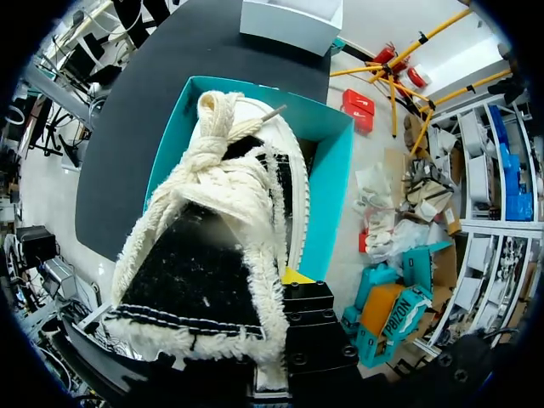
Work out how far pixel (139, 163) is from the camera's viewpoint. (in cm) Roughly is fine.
34

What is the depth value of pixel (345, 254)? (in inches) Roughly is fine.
49

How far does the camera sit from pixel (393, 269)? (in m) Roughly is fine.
1.10

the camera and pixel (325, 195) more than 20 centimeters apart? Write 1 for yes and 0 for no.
1

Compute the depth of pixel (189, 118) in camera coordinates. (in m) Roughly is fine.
0.27

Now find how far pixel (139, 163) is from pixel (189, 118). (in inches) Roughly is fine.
8

